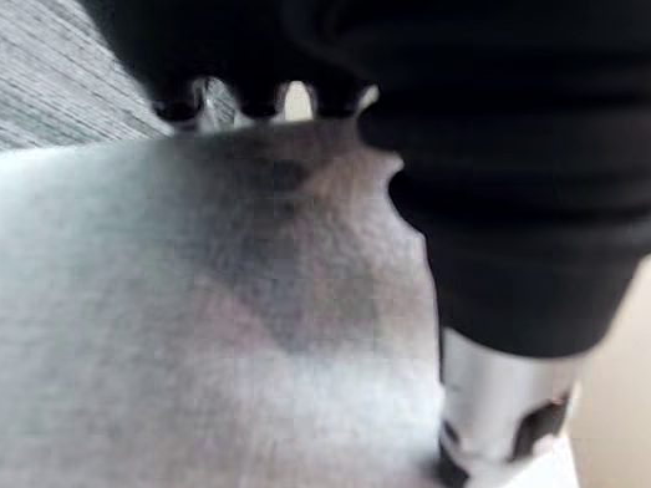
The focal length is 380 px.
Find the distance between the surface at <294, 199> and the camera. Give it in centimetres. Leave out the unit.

12.6

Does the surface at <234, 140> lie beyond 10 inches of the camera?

Nope.

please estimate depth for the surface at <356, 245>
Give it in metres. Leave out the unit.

0.121

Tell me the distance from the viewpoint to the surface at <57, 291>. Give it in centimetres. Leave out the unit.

9.8

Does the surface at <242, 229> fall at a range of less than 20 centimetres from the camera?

Yep.

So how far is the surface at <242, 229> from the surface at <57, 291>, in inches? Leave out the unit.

2.0

